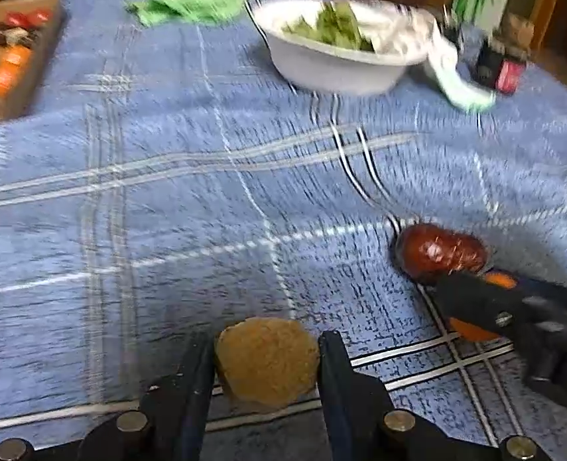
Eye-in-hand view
Between the surface at (538,186) and the surface at (418,373), which is further from where the shot was taken?
Answer:
surface at (538,186)
Give me the range from the camera to the blue checked tablecloth at (168,201). Measure in mm. Just the number.
Answer:
213
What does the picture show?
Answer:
Black gripper fingers are around a rough, round, tan-brown object on a blue checked cloth, with a shiny dark red object to the right and a white bowl holding something green in the background.
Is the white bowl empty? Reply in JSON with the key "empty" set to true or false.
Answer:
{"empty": false}
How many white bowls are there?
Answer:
One white bowl
depth of the rough brown round fruit at (266,371)
Measure in mm. Just the number.
Answer:
104
